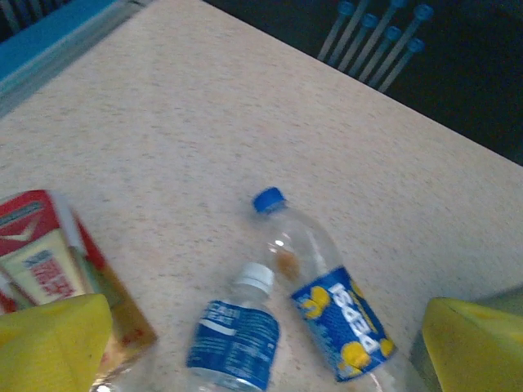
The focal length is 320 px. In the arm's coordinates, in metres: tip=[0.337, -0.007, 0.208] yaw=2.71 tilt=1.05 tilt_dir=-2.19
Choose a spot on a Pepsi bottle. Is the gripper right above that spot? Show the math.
Pepsi bottle: pixel (336, 303)
Where the gripper would land: (199, 354)
Offset right in the image ≈ 0.104 m
Offset up in the image ≈ 0.039 m
Image right, in the arm's axes = (cos(yaw), sin(yaw)) = (cos(2.71), sin(2.71)) = (-0.908, 0.418)
Image up, in the arm's axes = (-sin(yaw), cos(yaw)) = (-0.418, -0.908)
Move = offset right × image right + offset up × image up = 0.104 × (-0.908, 0.418) + 0.039 × (-0.418, -0.908) = (-0.111, 0.008) m
New position = tip + move = (0.337, -0.007) + (-0.111, 0.008) = (0.226, 0.001) m
Length of the move = √((-0.111)² + 0.008²) = 0.111 m
Lined up (within 0.02 m)? 0.111 ≥ 0.02, so no
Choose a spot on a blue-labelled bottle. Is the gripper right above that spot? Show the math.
Blue-labelled bottle: pixel (236, 341)
Where the gripper would land: (199, 354)
Offset right in the image ≈ 0.023 m
Offset up in the image ≈ 0.007 m
Image right, in the arm's axes = (cos(yaw), sin(yaw)) = (cos(2.71), sin(2.71)) = (-0.908, 0.418)
Image up, in the arm's axes = (-sin(yaw), cos(yaw)) = (-0.418, -0.908)
Move = offset right × image right + offset up × image up = 0.023 × (-0.908, 0.418) + 0.007 × (-0.418, -0.908) = (-0.024, 0.003) m
New position = tip + move = (0.337, -0.007) + (-0.024, 0.003) = (0.313, -0.004) m
Length of the move = √((-0.024)² + 0.003²) = 0.024 m
Lined up (within 0.02 m)? 0.024 ≥ 0.02, so no
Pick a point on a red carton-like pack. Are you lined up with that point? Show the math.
Red carton-like pack: pixel (47, 254)
Where the gripper would land: (199, 354)
Offset right in the image ≈ -0.106 m
Offset up in the image ≈ 0.053 m
Image right, in the arm's axes = (cos(yaw), sin(yaw)) = (cos(2.71), sin(2.71)) = (-0.908, 0.418)
Image up, in the arm's axes = (-sin(yaw), cos(yaw)) = (-0.418, -0.908)
Move = offset right × image right + offset up × image up = -0.106 × (-0.908, 0.418) + 0.053 × (-0.418, -0.908) = (0.074, -0.092) m
New position = tip + move = (0.337, -0.007) + (0.074, -0.092) = (0.411, -0.099) m
Length of the move = √(0.074² + (-0.092)²) = 0.118 m
Lined up (within 0.02 m)? 0.118 ≥ 0.02, so no
